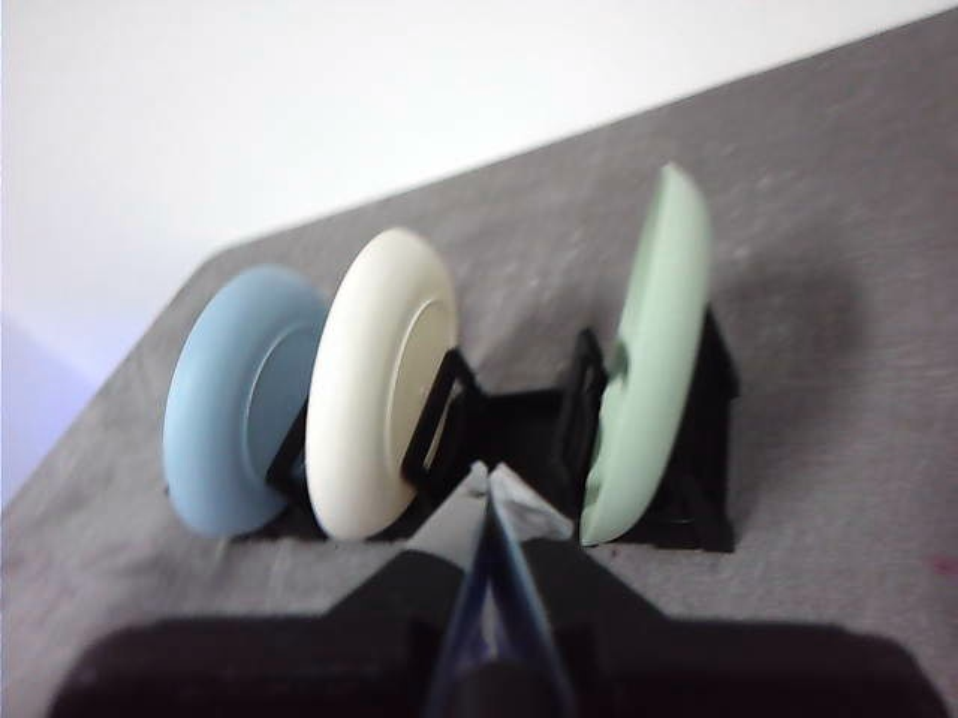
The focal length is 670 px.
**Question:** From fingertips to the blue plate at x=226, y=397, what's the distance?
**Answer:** about 33.5 centimetres

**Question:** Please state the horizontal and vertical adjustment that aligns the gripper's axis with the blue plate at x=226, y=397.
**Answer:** left: 16.5 centimetres / down: 10.5 centimetres

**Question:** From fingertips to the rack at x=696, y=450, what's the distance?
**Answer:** about 21.6 centimetres

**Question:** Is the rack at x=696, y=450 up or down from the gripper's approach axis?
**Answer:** down

